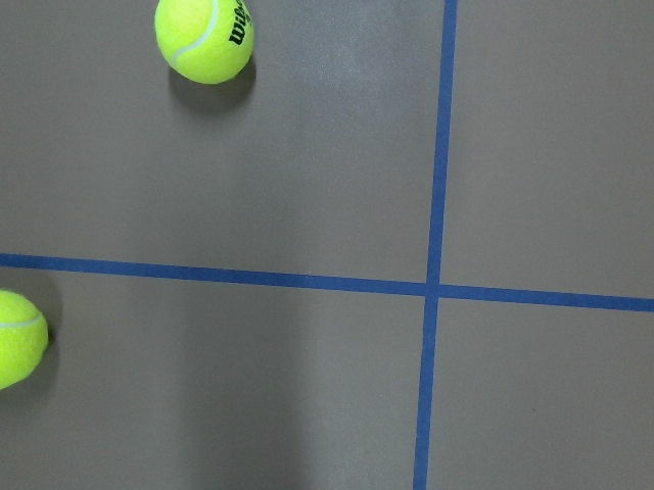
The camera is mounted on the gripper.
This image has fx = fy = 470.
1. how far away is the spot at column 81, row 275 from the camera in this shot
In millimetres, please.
Its depth is about 362 mm.
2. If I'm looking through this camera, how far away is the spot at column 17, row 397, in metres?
Depth: 0.359 m.
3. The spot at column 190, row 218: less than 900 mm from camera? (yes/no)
Yes.
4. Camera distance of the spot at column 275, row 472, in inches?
Around 14.0 in.
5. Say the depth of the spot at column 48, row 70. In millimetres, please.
Estimated at 368 mm.
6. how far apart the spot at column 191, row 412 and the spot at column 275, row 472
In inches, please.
Best guess: 3.1 in.
